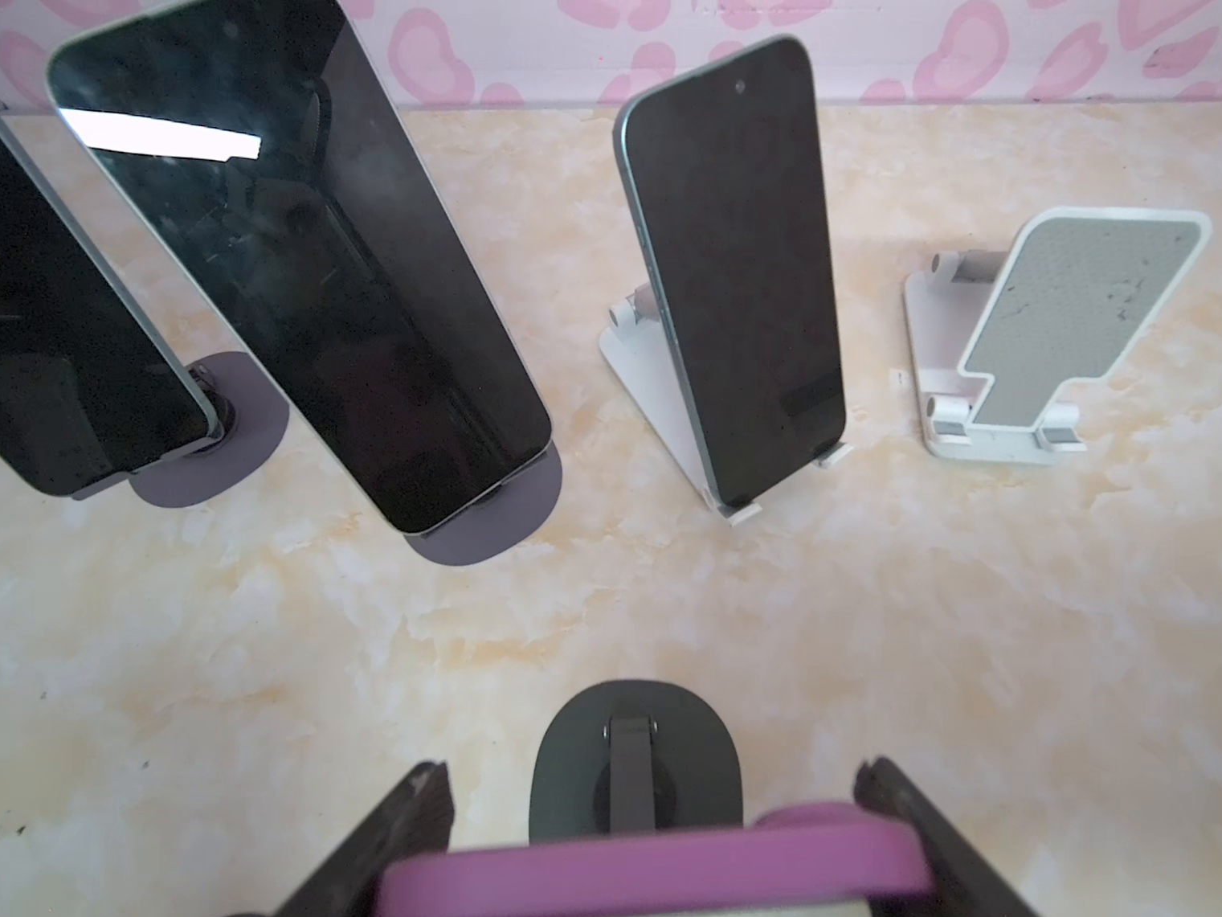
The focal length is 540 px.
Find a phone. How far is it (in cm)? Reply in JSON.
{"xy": [719, 158], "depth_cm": 17.1}
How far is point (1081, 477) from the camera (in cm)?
26.1
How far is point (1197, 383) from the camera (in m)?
0.280
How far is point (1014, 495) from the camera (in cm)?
25.8
